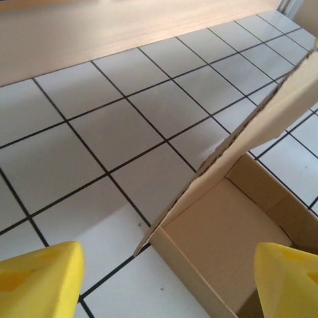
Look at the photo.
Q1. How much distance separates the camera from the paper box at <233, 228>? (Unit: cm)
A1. 32.1 cm

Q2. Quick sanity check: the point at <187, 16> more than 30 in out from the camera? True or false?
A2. false

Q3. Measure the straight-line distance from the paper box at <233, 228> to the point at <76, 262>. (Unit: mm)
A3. 266 mm

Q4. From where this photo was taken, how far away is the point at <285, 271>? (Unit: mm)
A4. 72 mm

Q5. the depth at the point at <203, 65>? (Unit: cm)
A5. 50.5 cm

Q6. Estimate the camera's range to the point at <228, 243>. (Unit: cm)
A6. 30.9 cm

